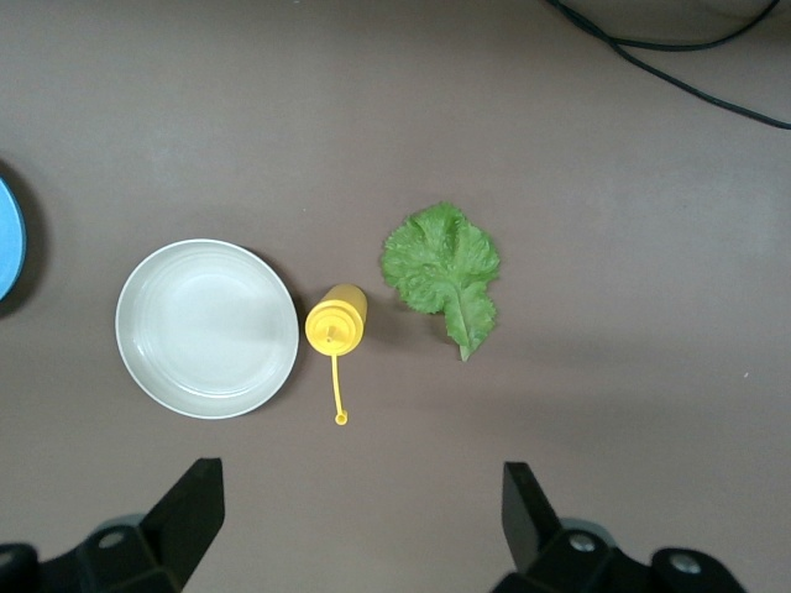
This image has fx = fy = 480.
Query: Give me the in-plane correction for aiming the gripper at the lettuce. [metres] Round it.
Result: Right 0.06 m; up 0.06 m
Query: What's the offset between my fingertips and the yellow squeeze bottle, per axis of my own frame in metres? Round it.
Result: Left 0.04 m; up 0.02 m; forward 0.22 m
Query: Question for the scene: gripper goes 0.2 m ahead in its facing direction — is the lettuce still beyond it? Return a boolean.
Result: True
